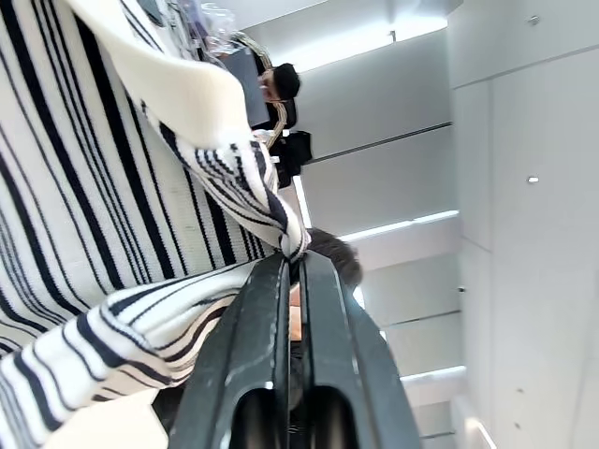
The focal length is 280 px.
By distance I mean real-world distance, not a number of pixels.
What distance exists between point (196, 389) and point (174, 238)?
0.064 meters

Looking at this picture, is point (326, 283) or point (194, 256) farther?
point (194, 256)

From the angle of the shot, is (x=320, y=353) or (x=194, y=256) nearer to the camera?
(x=320, y=353)

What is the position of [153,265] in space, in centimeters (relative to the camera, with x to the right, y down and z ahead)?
(-5.6, 1.0, 11.0)

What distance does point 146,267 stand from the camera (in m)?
0.110

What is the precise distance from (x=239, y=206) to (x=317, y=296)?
34mm

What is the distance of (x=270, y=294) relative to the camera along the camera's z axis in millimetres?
71

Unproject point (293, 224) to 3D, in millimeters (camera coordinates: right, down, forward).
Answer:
(-1, -5, 83)

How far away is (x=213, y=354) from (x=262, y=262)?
0.027m

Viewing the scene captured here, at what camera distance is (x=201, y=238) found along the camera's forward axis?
108mm

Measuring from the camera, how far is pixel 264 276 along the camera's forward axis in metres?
0.076

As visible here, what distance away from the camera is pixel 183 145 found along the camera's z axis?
74mm

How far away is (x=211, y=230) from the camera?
4.17 inches

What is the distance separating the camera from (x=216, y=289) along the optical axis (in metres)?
0.091

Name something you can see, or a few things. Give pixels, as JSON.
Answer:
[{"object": "T-shirt", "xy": [84, 186]}]

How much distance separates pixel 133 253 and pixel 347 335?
3.52 inches

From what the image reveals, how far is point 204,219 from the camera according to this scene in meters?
0.105
